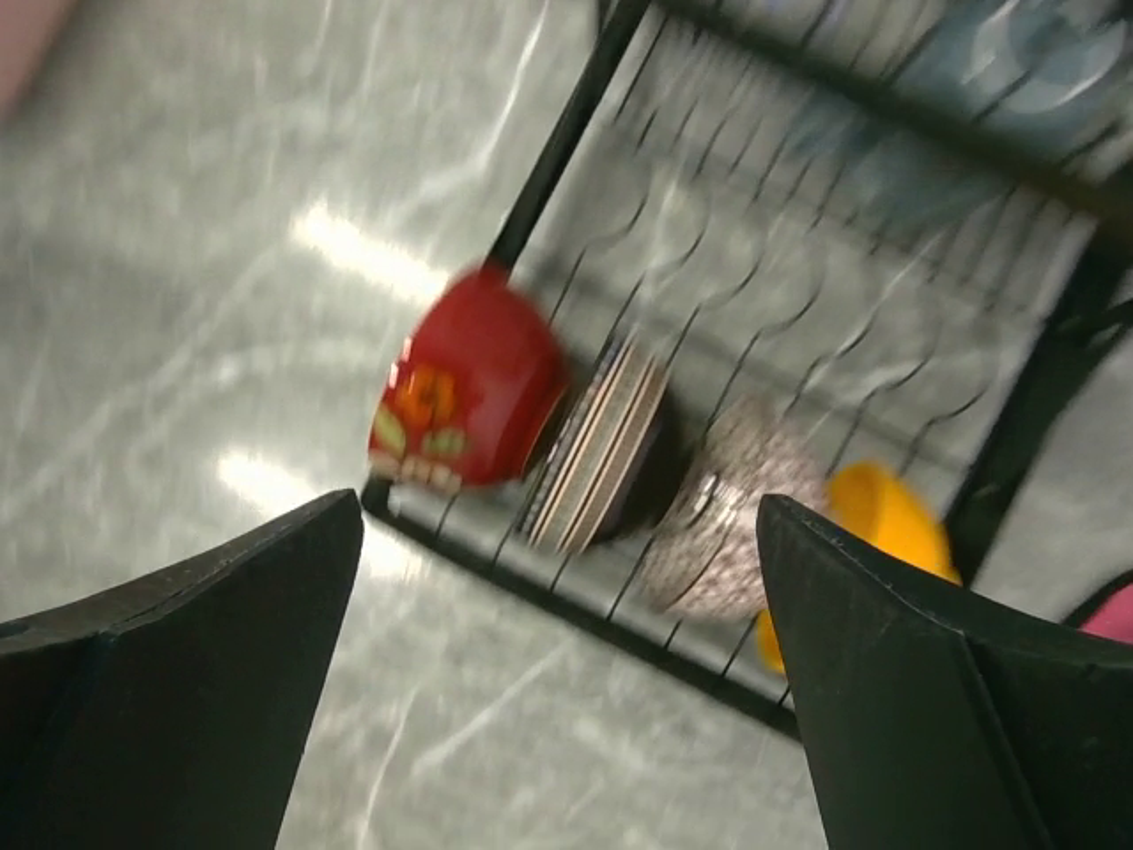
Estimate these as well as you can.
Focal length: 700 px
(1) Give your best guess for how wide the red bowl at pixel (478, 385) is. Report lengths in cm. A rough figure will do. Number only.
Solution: 7
